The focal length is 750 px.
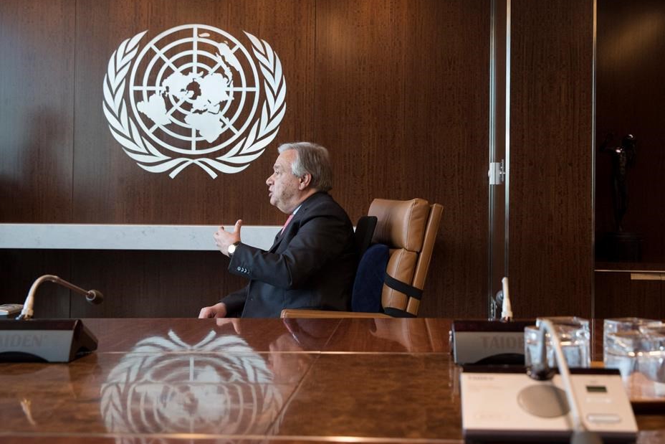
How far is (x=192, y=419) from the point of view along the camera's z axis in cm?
90

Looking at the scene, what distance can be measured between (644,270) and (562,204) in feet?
2.06

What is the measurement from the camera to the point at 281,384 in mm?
1096

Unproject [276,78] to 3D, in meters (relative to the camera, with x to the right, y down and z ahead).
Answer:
(-0.34, -0.87, 4.57)

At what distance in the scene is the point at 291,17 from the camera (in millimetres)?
4547

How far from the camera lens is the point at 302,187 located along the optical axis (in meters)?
3.17

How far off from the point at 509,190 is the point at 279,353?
7.88 feet

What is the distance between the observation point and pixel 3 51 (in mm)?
4640

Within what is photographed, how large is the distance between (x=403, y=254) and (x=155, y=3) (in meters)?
2.57

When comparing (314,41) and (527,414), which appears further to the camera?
(314,41)

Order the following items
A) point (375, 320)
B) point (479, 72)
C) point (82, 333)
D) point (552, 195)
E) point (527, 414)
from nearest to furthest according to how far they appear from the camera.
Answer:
point (527, 414) < point (82, 333) < point (375, 320) < point (552, 195) < point (479, 72)

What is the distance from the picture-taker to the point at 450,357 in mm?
1337

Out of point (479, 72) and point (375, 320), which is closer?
point (375, 320)

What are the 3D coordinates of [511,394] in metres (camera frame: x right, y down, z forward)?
(0.20, 0.19, 0.82)

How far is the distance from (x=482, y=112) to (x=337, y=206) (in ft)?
5.99

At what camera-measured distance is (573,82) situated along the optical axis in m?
3.49

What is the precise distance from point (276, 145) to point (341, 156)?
1.32 ft

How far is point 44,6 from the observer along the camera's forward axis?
182 inches

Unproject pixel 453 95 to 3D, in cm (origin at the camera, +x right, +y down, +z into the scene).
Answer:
(74, -77, 452)

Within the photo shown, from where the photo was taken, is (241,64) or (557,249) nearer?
(557,249)

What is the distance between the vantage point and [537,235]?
3546mm

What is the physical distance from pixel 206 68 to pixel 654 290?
284 centimetres

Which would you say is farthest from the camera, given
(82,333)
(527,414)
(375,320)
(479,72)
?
(479,72)
